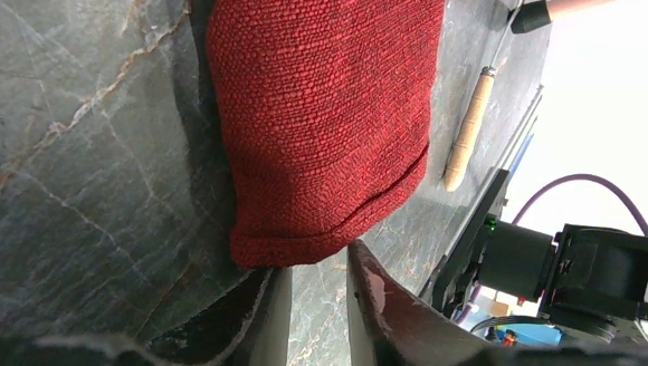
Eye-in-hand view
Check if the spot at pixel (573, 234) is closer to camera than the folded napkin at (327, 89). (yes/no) No.
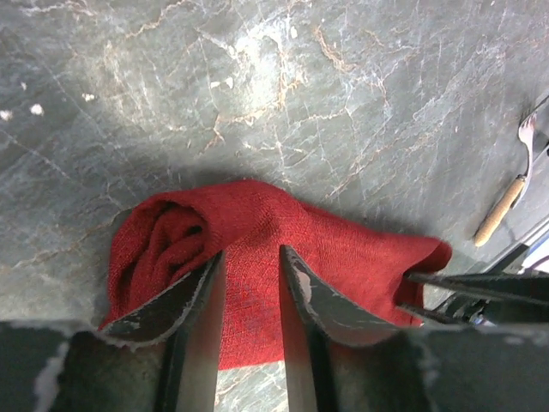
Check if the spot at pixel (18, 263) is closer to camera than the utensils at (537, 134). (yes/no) Yes.
